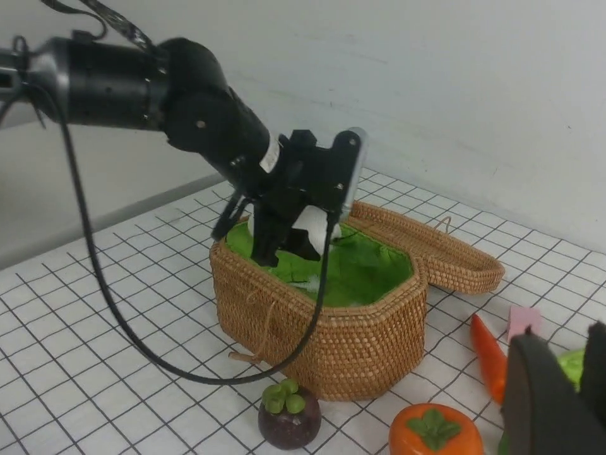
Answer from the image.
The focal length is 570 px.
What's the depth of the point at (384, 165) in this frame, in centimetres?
116 cm.
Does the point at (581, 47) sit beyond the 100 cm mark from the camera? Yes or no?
No.
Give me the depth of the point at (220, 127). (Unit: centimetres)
46 cm.
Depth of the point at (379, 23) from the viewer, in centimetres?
103 cm.
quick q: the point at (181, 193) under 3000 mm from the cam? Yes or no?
Yes.
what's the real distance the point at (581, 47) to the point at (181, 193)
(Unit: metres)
0.76 m.
